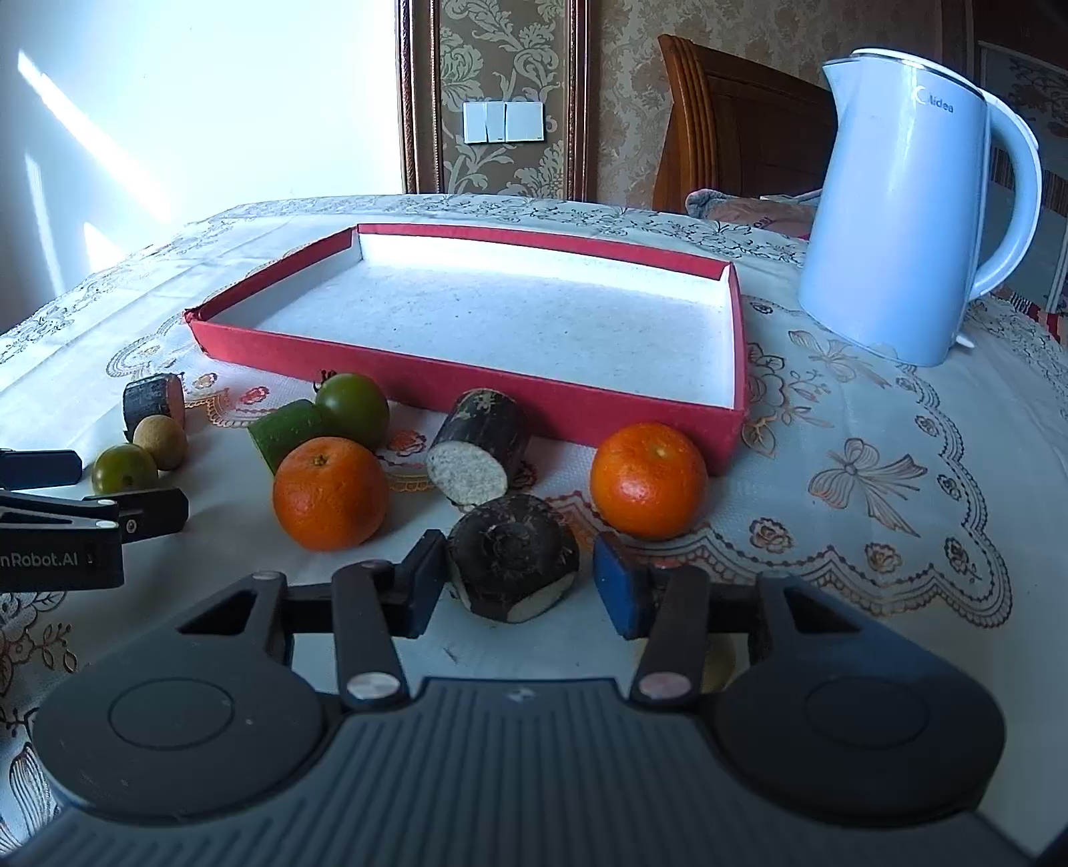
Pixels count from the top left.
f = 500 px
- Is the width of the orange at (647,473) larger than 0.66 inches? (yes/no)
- yes
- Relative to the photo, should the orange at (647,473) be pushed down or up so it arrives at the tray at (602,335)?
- up
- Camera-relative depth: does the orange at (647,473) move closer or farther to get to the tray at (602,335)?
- farther
